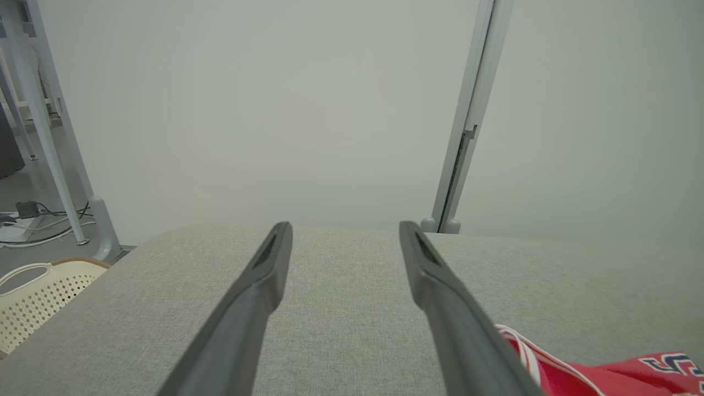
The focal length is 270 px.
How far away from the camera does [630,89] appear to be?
2.042 ft

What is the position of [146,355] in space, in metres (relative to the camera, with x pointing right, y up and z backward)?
(-0.175, -0.124, -0.218)

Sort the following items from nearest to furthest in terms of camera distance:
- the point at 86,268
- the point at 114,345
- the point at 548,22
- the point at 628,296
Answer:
1. the point at 114,345
2. the point at 628,296
3. the point at 548,22
4. the point at 86,268

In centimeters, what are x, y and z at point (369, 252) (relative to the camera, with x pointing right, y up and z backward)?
(2.4, -6.1, -37.9)

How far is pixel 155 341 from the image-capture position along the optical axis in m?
0.23

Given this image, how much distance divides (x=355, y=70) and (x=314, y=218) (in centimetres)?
39.9

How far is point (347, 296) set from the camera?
11.54 inches

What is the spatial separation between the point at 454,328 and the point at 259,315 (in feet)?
0.17

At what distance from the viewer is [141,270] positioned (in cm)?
32.6

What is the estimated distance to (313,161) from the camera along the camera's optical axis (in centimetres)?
71.0

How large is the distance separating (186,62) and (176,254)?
49.3 centimetres

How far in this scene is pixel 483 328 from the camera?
63 millimetres

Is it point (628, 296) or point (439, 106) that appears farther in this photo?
point (439, 106)

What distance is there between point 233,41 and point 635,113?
994 mm

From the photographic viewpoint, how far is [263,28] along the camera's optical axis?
57.8cm

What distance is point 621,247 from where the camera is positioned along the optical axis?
469 mm

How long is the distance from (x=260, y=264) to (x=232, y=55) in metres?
0.68

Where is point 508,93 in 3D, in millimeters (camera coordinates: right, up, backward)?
(371, 279, -635)

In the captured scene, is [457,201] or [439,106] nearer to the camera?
[439,106]

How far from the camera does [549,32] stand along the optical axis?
0.58m

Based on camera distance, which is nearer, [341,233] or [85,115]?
[341,233]

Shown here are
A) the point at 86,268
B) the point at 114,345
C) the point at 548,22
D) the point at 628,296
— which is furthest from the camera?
the point at 86,268

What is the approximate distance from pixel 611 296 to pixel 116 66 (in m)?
1.02
